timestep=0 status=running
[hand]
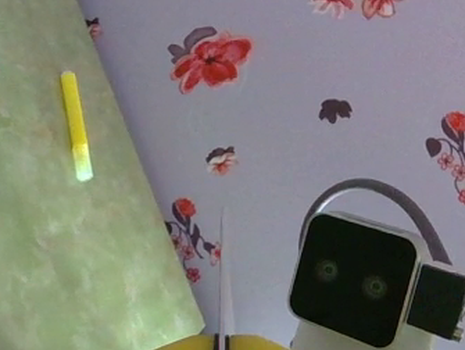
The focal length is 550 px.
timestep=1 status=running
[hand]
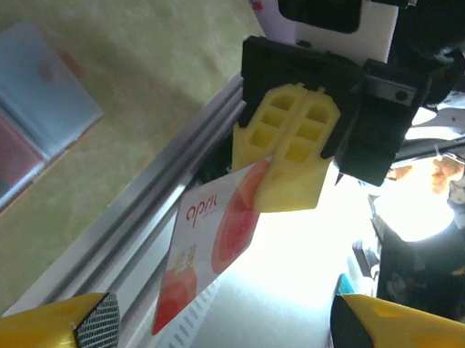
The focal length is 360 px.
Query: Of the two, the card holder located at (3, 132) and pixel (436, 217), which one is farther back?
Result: pixel (436, 217)
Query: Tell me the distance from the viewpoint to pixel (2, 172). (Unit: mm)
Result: 257 millimeters
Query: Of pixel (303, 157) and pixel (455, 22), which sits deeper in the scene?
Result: pixel (455, 22)
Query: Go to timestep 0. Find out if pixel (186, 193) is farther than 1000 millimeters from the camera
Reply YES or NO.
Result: NO
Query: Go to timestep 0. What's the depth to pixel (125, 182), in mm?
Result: 660 millimeters
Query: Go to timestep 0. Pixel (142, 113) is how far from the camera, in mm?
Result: 767 millimeters
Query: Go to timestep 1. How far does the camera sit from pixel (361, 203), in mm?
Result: 941 millimeters
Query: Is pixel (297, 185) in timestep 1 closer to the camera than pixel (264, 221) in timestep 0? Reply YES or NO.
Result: YES
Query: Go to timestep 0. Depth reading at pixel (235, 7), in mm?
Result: 735 millimeters
